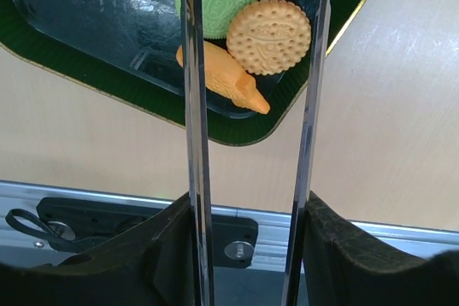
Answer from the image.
Query: Where the black tray at (x=102, y=1) is the reference, is the orange cookie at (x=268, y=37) right or left of it in the photo? Return JSON.
Result: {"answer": "right"}
Query: Is the orange cookie broader than 4 inches? Return JSON.
Result: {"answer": false}
